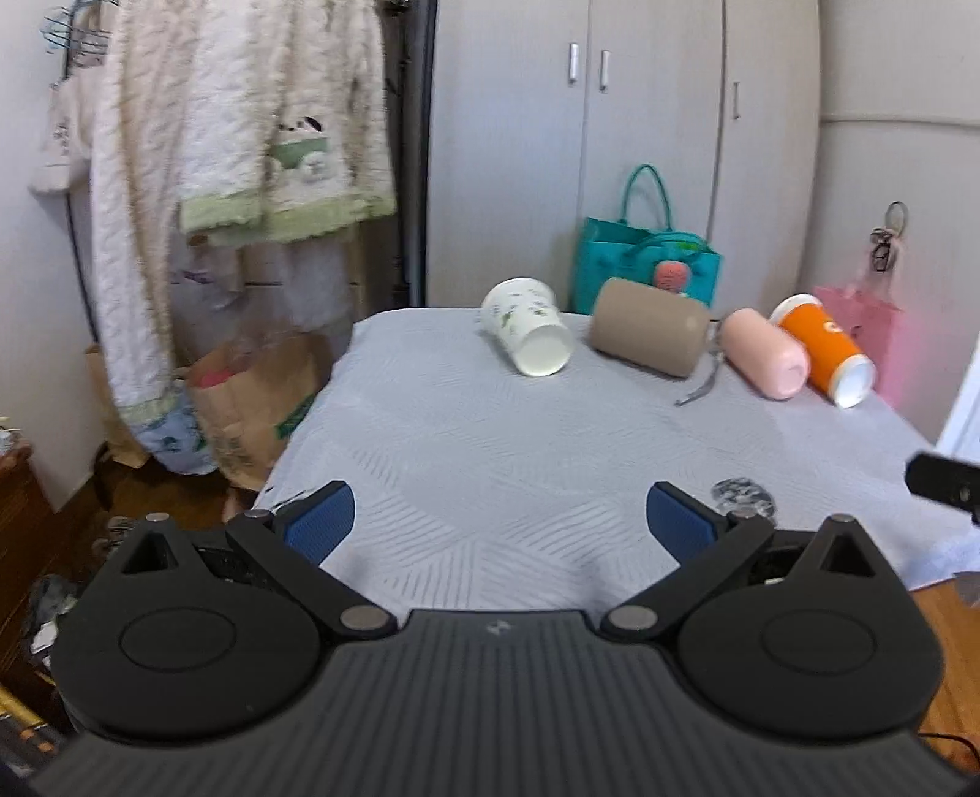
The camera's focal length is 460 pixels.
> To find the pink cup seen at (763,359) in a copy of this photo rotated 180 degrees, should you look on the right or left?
Left.
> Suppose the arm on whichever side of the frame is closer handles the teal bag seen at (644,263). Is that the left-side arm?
No.
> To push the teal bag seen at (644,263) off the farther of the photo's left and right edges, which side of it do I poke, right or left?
Right.
